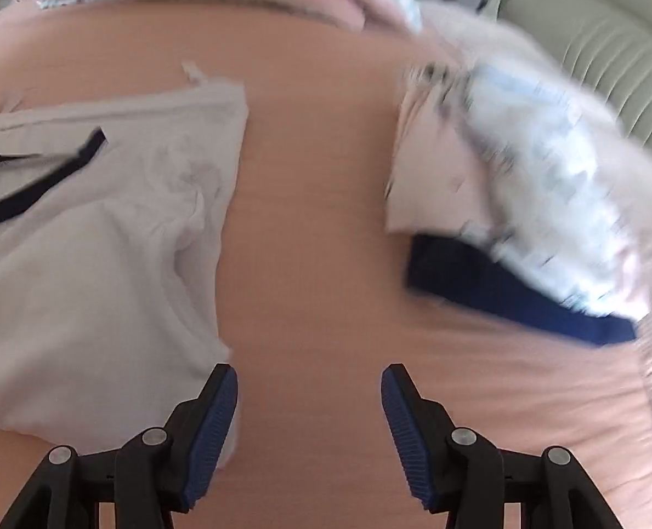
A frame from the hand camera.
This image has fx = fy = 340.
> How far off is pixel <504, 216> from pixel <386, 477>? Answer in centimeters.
15.1 centimeters.
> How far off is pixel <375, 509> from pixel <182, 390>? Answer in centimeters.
10.7 centimeters.
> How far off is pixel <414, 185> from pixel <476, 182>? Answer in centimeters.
3.8 centimeters.
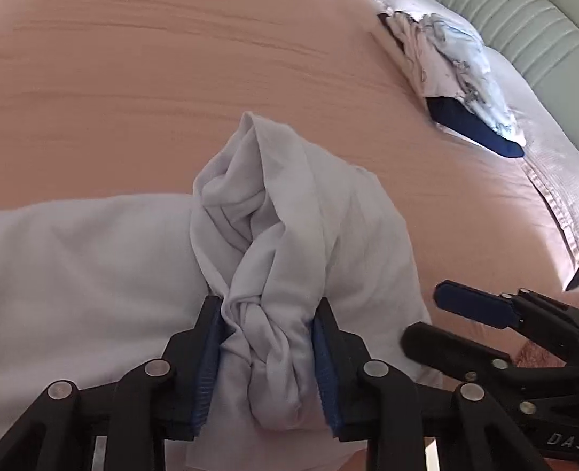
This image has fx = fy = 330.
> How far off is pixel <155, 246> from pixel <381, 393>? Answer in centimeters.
10.1 centimeters.
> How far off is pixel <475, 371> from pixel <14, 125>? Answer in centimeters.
26.5 centimeters.
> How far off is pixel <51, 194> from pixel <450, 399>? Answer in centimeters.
18.3 centimeters.
